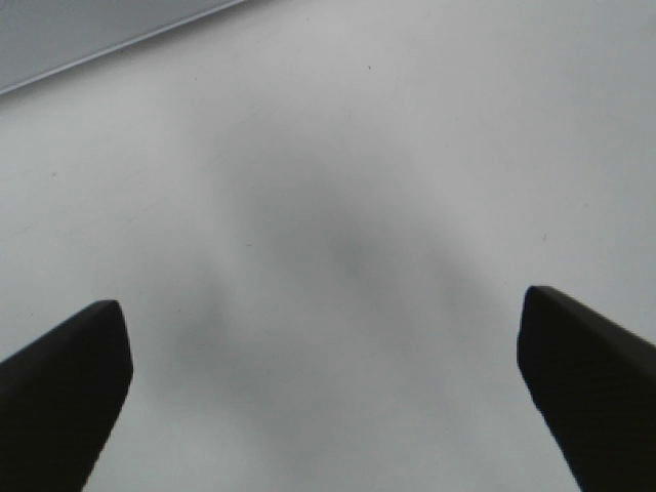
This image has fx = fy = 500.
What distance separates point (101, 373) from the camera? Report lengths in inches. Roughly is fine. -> 4
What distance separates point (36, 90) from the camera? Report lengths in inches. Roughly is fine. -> 9
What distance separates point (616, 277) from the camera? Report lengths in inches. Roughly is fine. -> 9
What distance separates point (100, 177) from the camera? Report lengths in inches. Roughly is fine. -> 9
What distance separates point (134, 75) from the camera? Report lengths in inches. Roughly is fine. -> 9
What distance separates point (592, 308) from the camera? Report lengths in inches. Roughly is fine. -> 9
